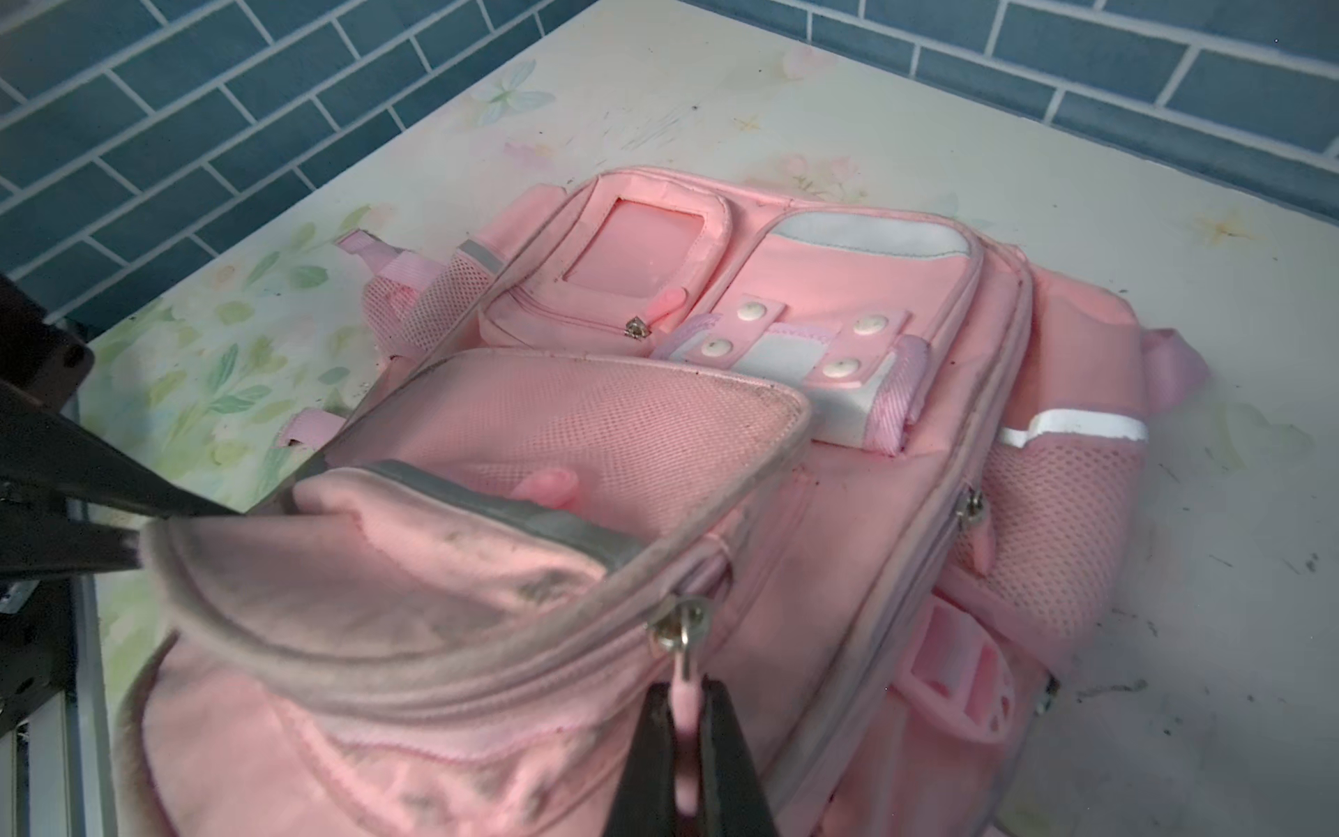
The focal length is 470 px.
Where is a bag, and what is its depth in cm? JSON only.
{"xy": [788, 408], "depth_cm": 15.3}
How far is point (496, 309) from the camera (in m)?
0.272
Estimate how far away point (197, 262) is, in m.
0.526
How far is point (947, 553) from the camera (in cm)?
14.5
